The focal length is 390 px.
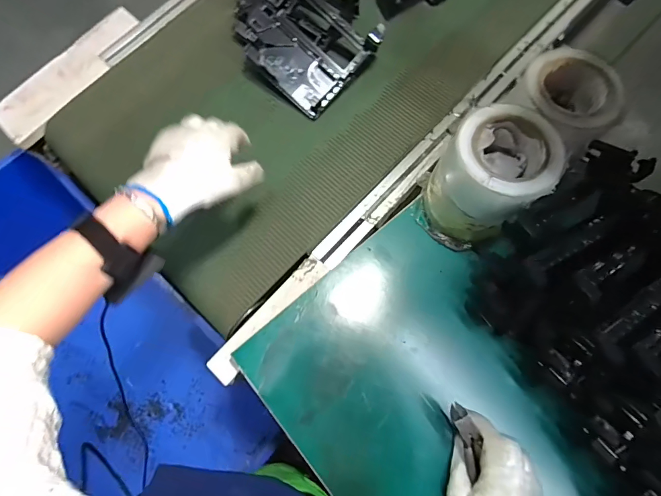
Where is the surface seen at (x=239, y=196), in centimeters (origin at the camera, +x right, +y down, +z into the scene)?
(-14.1, -8.0, 58.9)

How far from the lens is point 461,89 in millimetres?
640

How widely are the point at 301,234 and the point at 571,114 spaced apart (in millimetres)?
370

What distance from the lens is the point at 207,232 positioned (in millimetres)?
585

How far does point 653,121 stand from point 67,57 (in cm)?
189.6

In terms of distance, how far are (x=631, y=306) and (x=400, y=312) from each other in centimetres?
24.6

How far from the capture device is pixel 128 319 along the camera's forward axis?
38.61 inches

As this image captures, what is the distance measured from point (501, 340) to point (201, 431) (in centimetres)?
76.2

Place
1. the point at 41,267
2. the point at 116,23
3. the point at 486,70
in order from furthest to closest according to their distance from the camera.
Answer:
the point at 116,23, the point at 486,70, the point at 41,267

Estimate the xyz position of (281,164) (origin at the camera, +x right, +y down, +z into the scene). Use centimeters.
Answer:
(-7.7, -13.1, 59.6)

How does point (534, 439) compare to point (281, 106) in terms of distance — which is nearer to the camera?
point (534, 439)

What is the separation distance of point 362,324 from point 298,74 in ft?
1.30

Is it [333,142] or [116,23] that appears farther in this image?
[116,23]

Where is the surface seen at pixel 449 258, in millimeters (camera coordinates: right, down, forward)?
(166, 14, 547)

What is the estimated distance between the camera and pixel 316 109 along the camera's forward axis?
0.59 meters

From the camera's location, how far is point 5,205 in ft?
2.77

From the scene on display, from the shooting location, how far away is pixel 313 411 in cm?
49.7

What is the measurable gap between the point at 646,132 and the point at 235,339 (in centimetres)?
175.6

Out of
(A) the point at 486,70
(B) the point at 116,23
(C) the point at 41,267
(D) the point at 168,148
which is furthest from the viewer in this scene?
(B) the point at 116,23

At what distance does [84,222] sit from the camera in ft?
1.14

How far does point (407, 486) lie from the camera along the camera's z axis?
46.4 centimetres

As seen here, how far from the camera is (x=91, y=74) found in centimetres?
68.1
